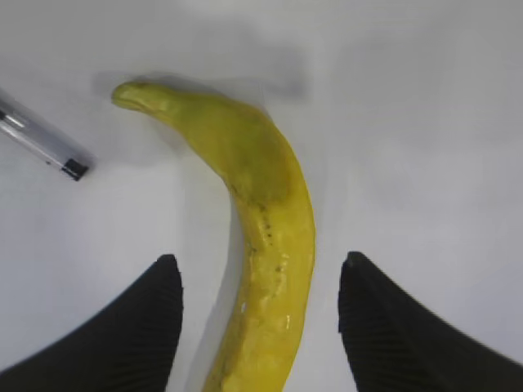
The distance from the fingertips to the banana at 270,221 is 48mm.
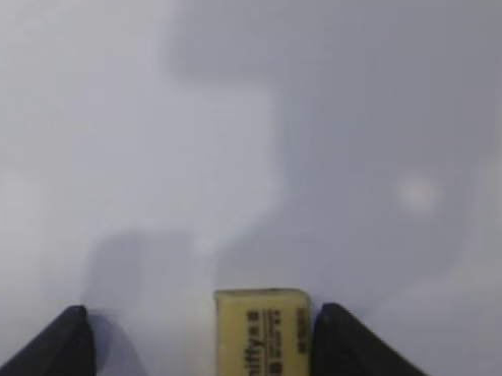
The distance from the fingertips to the eraser is 18mm.
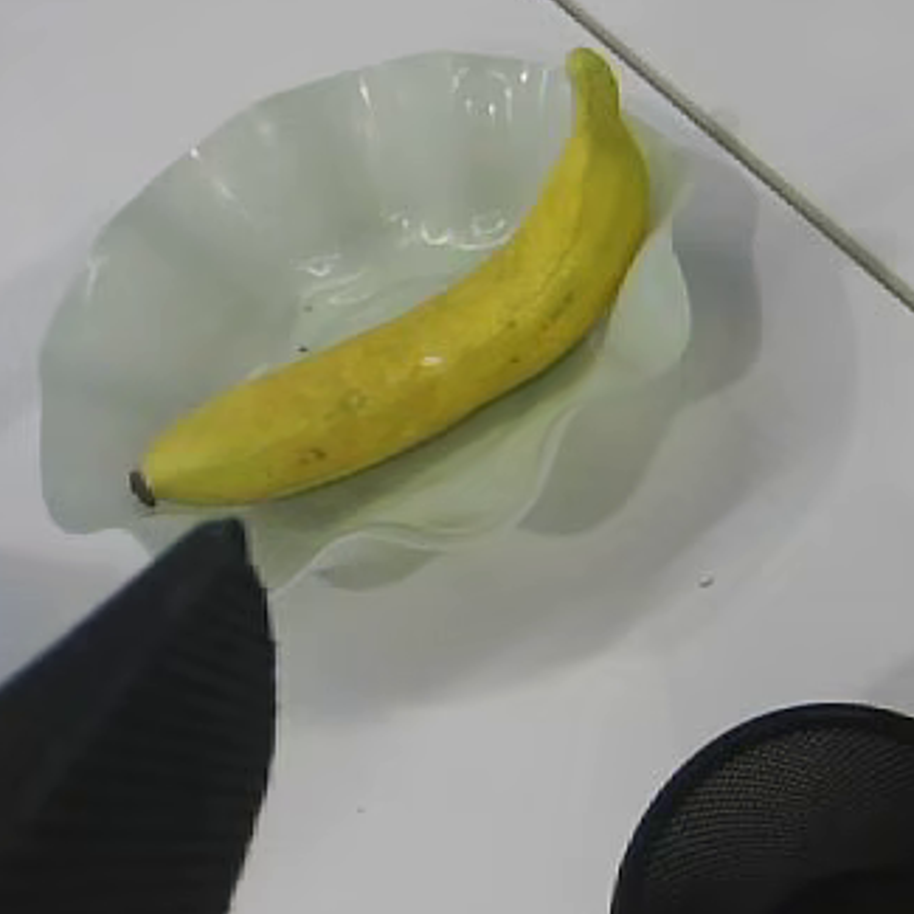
The distance from the fingertips to the pen holder at 811,853 is 231mm.
